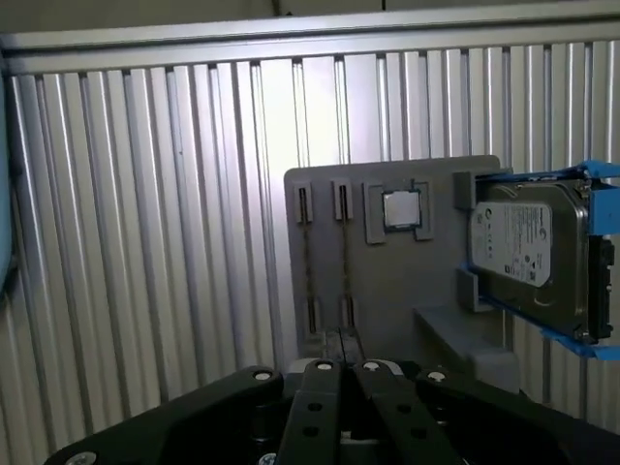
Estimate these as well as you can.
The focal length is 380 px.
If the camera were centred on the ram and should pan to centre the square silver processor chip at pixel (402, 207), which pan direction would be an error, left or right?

left

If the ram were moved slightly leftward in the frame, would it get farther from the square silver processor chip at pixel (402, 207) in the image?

yes

